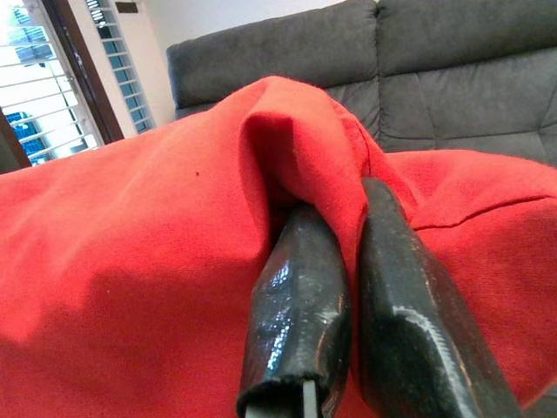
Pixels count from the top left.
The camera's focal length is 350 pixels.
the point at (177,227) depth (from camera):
80 millimetres
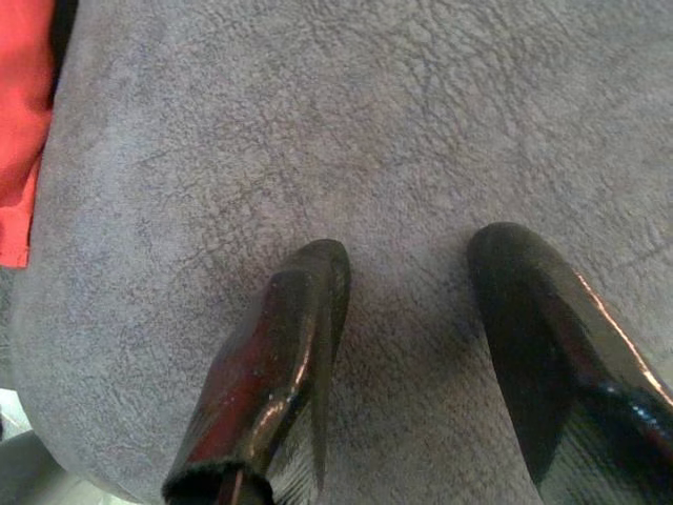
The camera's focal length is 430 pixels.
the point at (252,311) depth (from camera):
68 millimetres
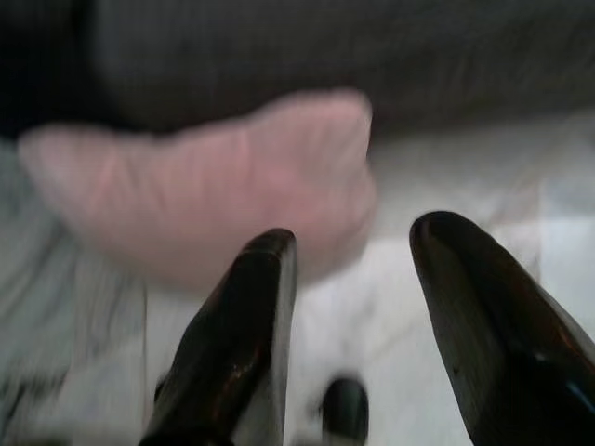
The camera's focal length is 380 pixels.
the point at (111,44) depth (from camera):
350 millimetres
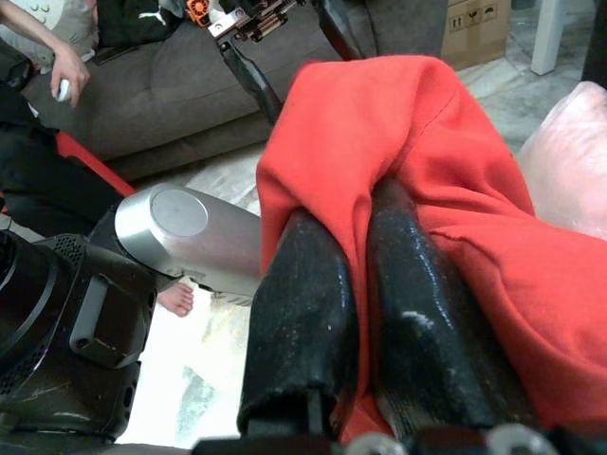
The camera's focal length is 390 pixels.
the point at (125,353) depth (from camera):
223 millimetres
